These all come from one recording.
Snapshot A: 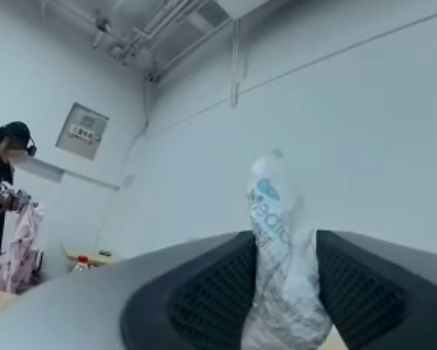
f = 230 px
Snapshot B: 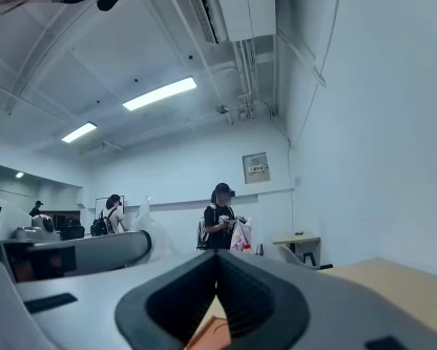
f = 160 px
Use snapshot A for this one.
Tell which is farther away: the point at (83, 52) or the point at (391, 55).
The point at (83, 52)
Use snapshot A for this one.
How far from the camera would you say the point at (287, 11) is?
1.55 m
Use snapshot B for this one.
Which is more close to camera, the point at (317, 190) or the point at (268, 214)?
The point at (317, 190)
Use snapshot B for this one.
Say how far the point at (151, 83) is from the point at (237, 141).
1.94 m
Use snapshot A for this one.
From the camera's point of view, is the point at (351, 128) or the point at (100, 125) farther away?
The point at (100, 125)
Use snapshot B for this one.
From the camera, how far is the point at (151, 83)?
2.44 m
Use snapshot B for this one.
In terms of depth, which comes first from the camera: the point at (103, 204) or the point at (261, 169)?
The point at (261, 169)
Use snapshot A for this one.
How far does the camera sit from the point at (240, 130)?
1.54 m
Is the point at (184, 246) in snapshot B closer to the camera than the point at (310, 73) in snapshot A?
No
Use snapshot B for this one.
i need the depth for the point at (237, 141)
3.12 m
